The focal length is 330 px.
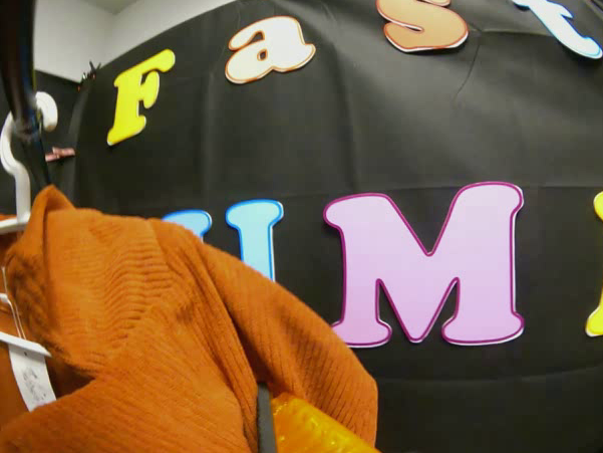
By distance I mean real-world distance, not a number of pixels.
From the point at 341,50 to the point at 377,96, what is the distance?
6.21 inches

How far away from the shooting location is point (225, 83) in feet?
2.23

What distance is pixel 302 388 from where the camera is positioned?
0.11 metres

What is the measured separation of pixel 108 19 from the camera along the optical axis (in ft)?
4.64

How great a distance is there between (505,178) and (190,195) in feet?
2.07

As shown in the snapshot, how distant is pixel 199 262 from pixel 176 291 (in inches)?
0.64

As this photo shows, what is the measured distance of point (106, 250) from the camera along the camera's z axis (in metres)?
0.12

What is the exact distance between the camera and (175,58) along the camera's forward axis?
2.459 feet

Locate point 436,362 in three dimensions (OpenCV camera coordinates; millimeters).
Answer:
(238, 249, 462)

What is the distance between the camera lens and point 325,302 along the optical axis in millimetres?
544

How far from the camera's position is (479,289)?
45.5 centimetres

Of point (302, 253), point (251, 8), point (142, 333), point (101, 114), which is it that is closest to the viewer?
point (142, 333)

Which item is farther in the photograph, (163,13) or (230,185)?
(163,13)

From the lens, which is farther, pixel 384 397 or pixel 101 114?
pixel 101 114

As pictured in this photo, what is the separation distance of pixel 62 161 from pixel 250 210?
2.533ft

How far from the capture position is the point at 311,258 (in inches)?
22.17

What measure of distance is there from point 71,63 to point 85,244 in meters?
1.87

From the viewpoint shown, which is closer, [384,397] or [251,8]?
[384,397]

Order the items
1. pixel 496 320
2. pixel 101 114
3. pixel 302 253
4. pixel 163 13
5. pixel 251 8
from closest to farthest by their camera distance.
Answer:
1. pixel 496 320
2. pixel 302 253
3. pixel 251 8
4. pixel 101 114
5. pixel 163 13

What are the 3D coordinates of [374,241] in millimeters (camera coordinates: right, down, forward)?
(123, 27, 524)

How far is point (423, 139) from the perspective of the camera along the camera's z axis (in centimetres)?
52.7

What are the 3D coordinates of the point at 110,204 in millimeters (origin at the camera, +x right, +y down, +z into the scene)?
(-513, -74, 760)

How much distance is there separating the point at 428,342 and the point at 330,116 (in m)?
0.49
